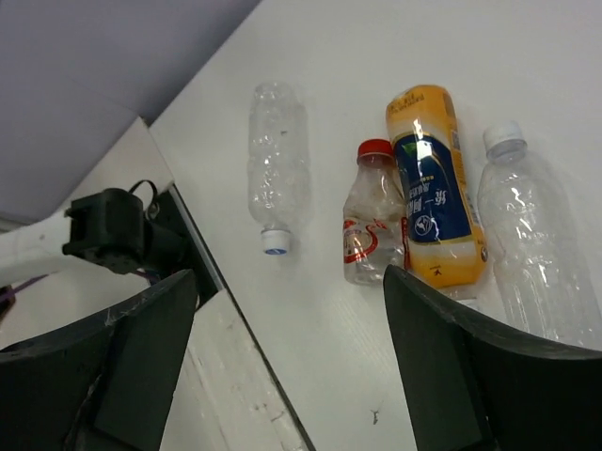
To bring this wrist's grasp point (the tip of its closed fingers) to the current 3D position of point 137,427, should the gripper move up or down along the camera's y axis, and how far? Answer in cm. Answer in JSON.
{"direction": "down", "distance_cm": 3.4}

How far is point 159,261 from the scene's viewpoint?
0.471 metres

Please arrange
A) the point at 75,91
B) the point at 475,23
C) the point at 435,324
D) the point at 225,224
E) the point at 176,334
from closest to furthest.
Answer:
the point at 435,324, the point at 176,334, the point at 475,23, the point at 225,224, the point at 75,91

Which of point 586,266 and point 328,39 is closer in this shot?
point 586,266

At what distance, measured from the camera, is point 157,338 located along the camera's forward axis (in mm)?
111

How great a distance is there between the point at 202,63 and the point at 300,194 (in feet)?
1.148

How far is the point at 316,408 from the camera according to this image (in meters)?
0.371

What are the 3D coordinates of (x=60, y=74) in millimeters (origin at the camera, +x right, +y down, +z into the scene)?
(-360, -229, 547)

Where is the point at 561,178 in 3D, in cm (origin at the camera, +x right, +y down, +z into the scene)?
(22.5, -4.4, 32.1)

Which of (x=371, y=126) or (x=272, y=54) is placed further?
(x=272, y=54)

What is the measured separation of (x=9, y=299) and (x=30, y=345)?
0.844 metres

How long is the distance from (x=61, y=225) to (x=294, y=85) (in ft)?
1.109

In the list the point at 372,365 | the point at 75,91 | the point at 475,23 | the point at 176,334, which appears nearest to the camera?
the point at 176,334

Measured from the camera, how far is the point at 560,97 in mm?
339

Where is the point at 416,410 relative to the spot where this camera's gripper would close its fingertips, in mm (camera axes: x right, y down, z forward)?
(39, 35, -39)

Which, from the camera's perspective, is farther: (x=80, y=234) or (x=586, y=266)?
(x=80, y=234)

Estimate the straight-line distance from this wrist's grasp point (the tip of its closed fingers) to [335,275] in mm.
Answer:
258

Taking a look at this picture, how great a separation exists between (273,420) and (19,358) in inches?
14.56

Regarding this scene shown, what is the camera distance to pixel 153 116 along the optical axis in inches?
26.26

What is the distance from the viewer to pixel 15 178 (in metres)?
0.625

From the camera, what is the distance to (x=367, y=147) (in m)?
0.384

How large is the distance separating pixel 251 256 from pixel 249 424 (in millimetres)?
188

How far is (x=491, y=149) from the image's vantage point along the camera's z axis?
320 millimetres

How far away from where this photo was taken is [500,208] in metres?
0.302

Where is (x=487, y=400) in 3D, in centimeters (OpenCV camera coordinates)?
(3.3, 3.1, 6.6)

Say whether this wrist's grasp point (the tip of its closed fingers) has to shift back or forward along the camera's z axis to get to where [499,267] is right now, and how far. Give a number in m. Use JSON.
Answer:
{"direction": "forward", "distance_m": 0.151}

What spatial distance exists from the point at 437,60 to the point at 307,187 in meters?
0.205
